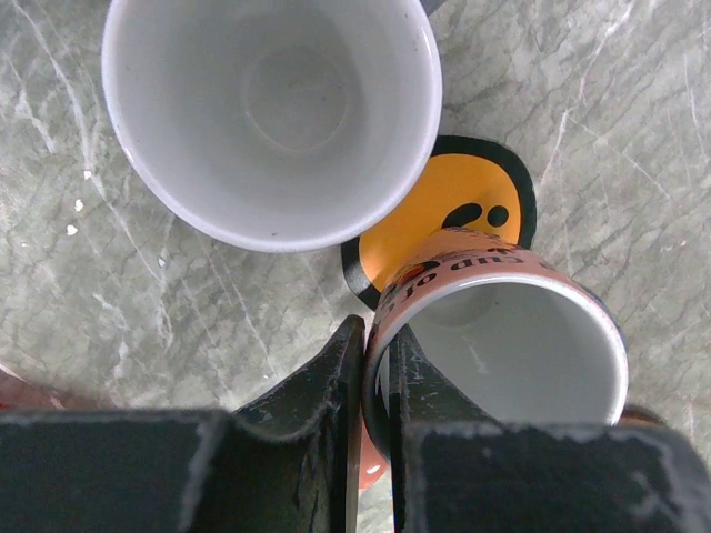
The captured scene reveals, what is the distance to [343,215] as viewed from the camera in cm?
11.5

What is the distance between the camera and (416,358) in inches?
4.18

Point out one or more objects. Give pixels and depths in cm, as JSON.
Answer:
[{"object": "black orange-faced coaster", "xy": [452, 211], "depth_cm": 20.5}]

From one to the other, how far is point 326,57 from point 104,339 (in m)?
0.15

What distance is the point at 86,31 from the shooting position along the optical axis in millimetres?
179

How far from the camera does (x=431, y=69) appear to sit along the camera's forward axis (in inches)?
4.00

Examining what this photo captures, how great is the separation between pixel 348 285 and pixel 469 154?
0.255 feet

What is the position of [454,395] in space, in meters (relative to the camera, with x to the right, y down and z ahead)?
(0.018, 0.023, 0.084)

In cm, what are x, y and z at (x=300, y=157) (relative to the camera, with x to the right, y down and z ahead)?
(-2.1, -4.2, 18.8)

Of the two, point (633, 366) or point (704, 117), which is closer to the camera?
point (704, 117)

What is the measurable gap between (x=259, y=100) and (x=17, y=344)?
149 millimetres

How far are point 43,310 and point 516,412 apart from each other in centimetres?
19.5

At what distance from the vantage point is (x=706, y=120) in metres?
0.20

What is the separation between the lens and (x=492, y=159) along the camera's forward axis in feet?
0.66

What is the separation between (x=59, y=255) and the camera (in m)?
0.21

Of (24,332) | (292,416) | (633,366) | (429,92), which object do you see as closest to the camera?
(292,416)

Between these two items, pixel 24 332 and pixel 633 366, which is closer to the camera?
pixel 24 332

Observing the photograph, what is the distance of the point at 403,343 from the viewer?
0.11m
